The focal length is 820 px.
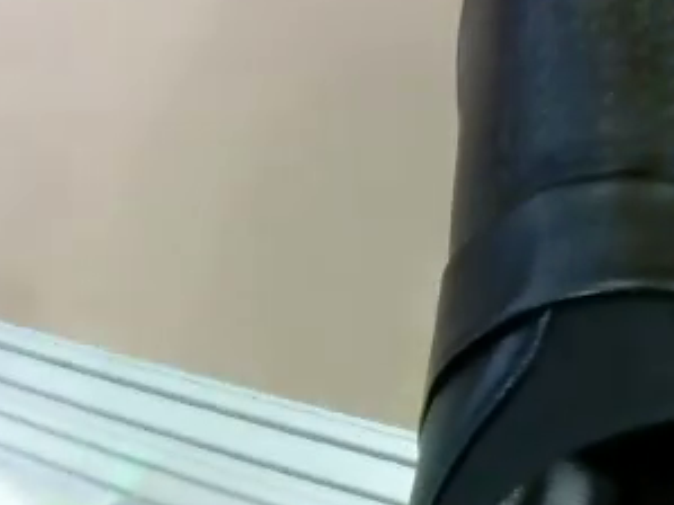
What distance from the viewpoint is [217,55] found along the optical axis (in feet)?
1.15

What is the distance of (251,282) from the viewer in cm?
35.6

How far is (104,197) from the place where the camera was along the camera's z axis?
387 millimetres

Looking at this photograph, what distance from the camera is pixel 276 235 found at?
348 millimetres

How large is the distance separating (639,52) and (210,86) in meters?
0.24

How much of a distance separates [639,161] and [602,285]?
0.03 m

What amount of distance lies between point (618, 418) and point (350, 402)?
0.785 feet

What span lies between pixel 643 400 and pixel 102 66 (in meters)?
0.33

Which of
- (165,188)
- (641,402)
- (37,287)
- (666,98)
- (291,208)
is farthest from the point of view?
(37,287)

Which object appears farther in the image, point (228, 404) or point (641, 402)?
point (228, 404)

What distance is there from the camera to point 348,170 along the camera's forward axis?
0.33 meters

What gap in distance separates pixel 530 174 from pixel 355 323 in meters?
0.20

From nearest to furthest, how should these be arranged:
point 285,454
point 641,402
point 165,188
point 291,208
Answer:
point 641,402, point 291,208, point 165,188, point 285,454

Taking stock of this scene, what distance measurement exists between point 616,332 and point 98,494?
1.873 ft

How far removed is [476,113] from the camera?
0.16 m

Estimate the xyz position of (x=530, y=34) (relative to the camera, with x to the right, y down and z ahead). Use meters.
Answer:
(0.036, -0.042, 0.151)

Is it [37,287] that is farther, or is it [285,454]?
[285,454]

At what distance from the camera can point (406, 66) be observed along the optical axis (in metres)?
0.31

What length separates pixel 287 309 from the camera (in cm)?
35.1

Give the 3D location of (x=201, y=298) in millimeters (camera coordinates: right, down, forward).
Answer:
(-61, 20, 369)

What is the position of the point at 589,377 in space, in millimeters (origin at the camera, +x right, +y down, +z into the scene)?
(37, 18, 114)

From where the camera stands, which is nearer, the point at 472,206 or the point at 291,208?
the point at 472,206

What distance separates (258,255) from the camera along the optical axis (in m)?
0.35
